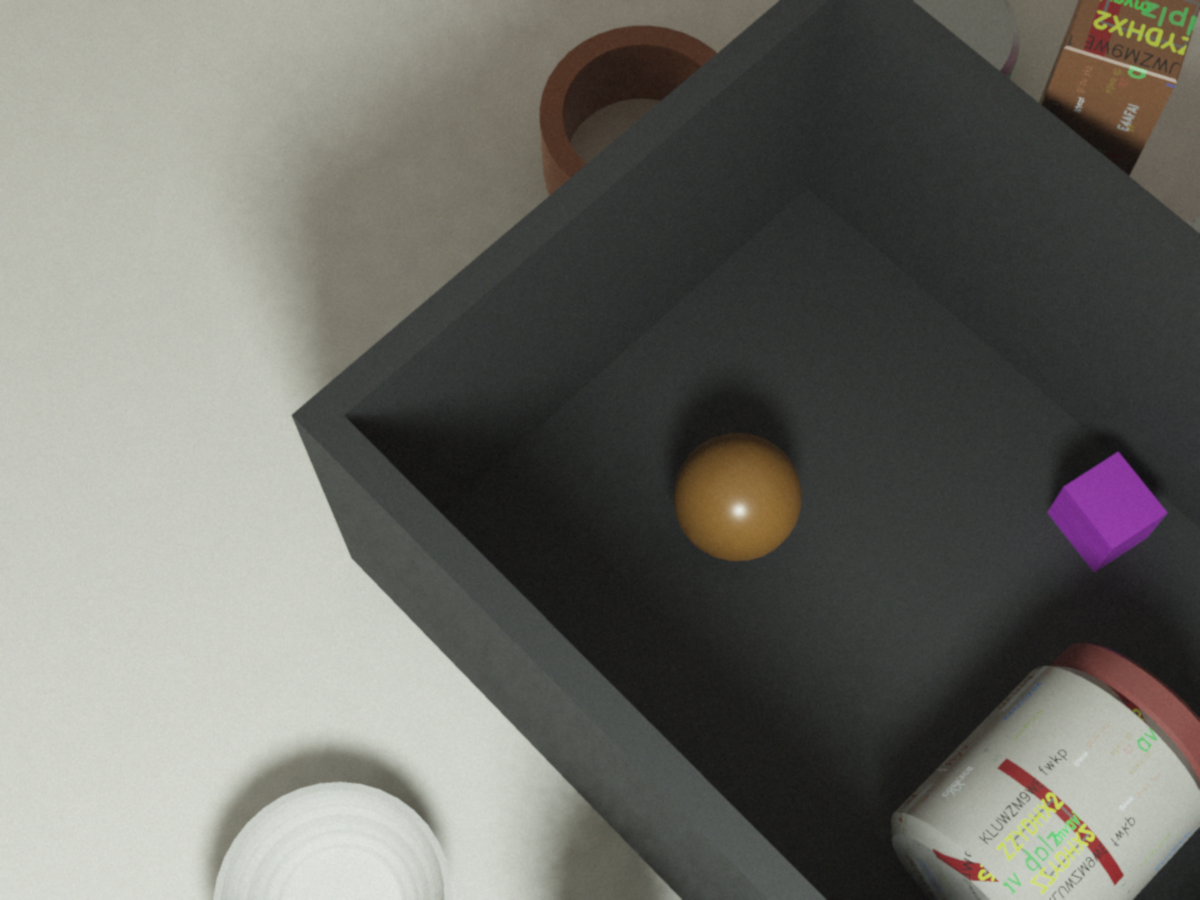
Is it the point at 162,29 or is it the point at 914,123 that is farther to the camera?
the point at 162,29

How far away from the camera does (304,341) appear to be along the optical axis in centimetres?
89.5

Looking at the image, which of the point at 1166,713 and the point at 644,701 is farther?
the point at 644,701

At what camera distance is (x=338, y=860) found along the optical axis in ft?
2.627

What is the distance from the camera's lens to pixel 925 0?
92.1cm

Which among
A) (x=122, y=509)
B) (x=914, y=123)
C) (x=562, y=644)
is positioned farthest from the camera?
(x=122, y=509)

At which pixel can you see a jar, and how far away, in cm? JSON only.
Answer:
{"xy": [1060, 789], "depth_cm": 72.1}

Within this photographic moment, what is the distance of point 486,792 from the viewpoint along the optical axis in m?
0.815

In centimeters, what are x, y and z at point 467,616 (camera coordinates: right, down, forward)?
(-5.0, 6.3, 70.8)

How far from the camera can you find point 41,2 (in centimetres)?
96.7

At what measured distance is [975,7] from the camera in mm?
920

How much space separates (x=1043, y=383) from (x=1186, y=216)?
0.405 feet

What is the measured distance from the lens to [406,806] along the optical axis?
2.559ft

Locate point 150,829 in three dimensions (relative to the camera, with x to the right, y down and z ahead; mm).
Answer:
(-194, 164, 810)

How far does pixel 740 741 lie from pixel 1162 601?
20.1 centimetres

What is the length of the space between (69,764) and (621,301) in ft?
1.039

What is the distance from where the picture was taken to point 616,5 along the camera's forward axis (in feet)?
3.161

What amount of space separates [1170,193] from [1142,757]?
1.052 feet
